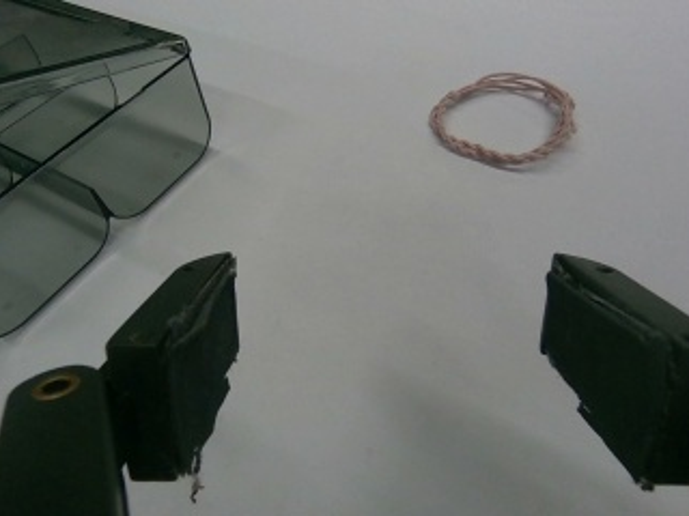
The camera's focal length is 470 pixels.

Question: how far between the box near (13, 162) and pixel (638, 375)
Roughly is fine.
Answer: 0.22 metres.

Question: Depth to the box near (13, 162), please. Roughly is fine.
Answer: 0.19 metres.

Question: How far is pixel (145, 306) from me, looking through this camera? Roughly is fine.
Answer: 0.07 metres.

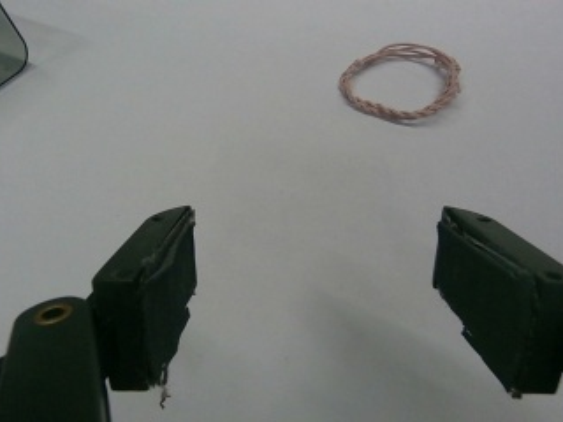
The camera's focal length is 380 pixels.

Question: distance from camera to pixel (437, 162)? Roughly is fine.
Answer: 0.17 metres.

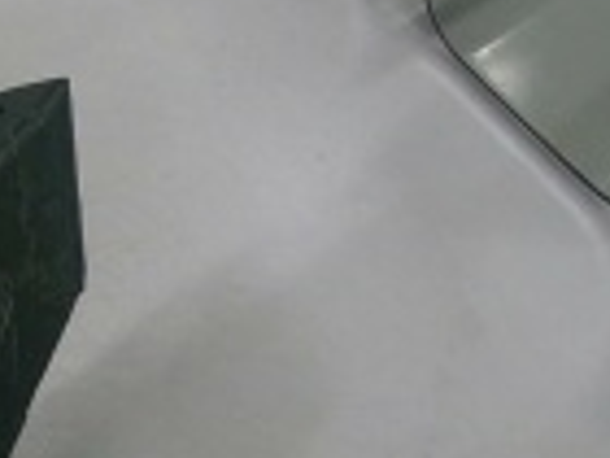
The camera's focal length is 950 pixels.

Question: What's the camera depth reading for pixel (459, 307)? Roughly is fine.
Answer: 0.15 metres.

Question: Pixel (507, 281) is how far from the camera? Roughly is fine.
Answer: 0.15 metres.

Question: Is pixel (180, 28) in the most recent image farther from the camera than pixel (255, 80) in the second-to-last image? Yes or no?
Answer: No.

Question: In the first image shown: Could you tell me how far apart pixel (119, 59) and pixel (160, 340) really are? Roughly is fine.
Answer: 0.15 metres.

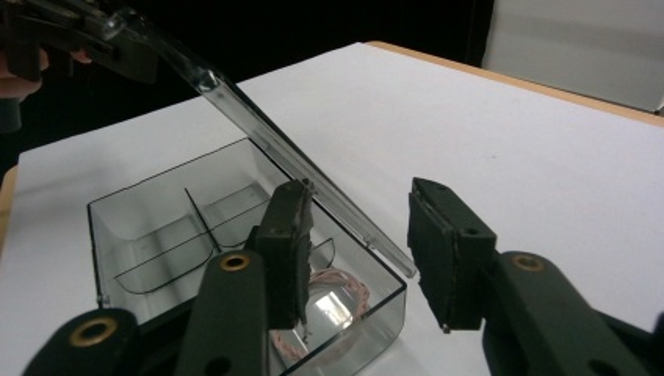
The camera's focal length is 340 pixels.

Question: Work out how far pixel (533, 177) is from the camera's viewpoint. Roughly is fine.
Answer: 0.26 metres.

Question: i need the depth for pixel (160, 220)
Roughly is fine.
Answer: 0.26 metres.

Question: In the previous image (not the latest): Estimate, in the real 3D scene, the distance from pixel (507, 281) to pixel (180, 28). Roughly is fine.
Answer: 0.07 metres.

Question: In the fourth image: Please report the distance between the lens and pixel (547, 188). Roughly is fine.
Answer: 0.25 metres.

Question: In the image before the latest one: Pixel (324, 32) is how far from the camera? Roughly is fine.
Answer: 0.17 metres.

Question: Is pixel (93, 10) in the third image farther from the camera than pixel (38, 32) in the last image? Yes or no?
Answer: No.

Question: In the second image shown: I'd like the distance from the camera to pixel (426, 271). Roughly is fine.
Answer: 0.15 metres.

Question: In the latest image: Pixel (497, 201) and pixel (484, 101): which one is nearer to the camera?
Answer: Pixel (497, 201).

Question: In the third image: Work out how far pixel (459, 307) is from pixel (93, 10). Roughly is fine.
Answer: 0.08 metres.

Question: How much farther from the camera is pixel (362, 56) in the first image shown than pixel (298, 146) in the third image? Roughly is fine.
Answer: 0.10 metres.

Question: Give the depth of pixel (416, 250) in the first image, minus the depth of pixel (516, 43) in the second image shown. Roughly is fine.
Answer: -0.05 metres.

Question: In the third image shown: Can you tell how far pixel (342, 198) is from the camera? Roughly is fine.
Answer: 0.15 metres.

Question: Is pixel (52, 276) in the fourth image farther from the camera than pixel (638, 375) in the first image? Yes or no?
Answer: Yes.

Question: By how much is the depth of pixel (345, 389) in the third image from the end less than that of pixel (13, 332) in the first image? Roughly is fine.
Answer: 0.04 metres.

